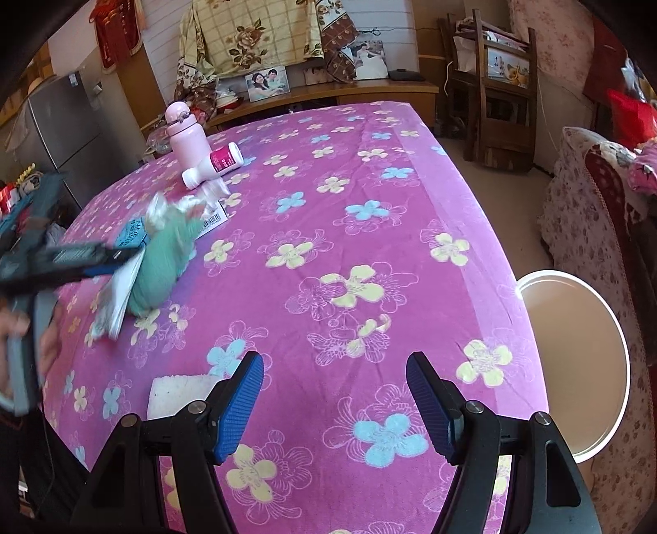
What's the depth to the pink bottle at (187,134)? 32.8 cm
From where this photo was taken, how far away is the point at (421,360)? 10.5 cm
Please verify whether the lens is less than 8 cm from the point at (273,408). no
